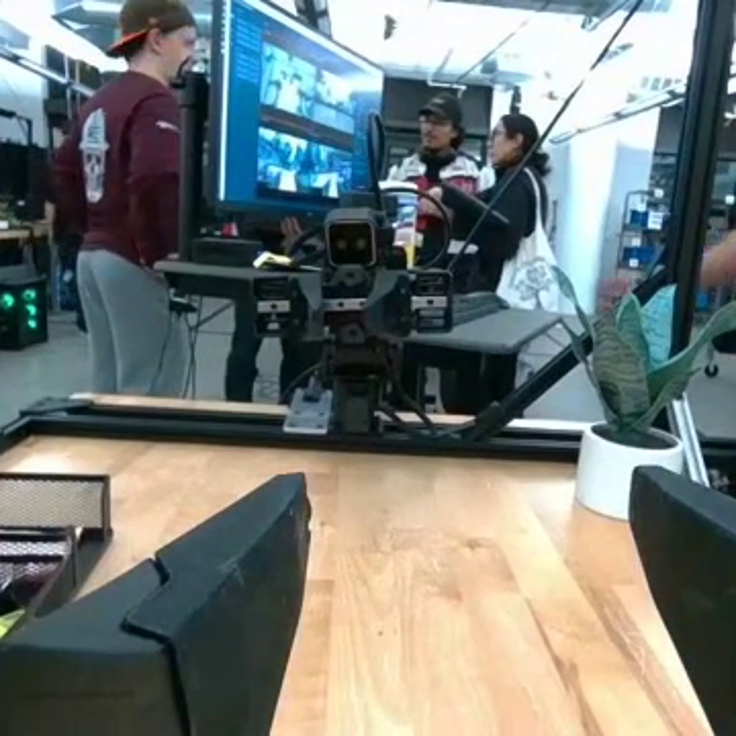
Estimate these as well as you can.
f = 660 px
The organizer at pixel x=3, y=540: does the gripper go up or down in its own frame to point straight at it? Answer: down
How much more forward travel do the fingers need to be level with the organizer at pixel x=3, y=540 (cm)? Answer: ~25.4 centimeters
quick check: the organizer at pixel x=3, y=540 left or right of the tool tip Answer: left
